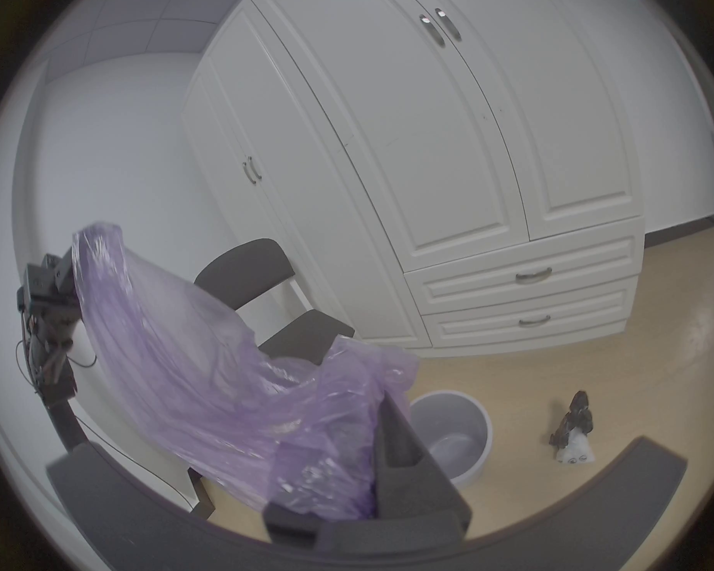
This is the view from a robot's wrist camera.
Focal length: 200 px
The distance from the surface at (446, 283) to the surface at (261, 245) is 0.687 m.
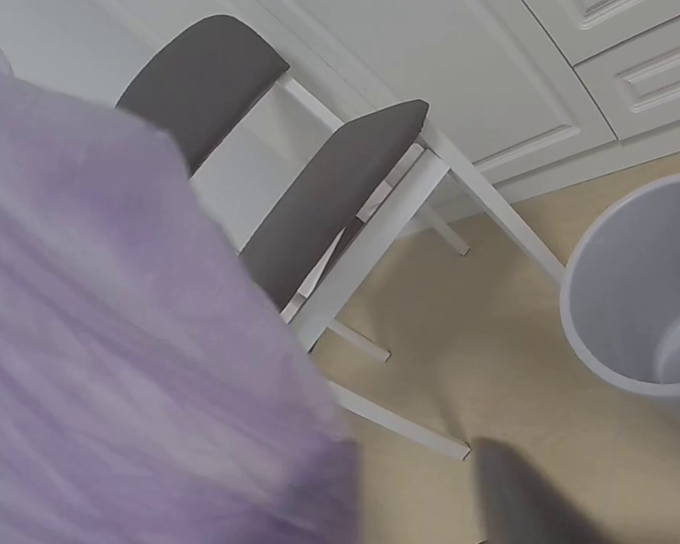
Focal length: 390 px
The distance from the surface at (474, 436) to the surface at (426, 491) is 0.132 m.
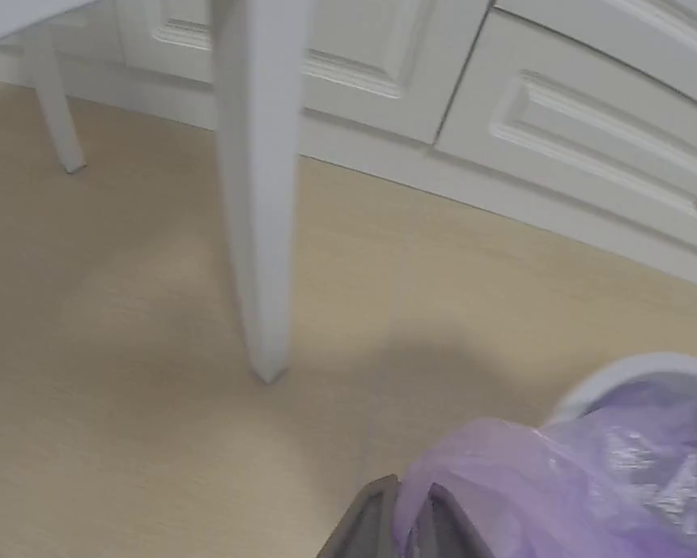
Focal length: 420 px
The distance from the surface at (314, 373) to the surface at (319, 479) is 0.098 m.
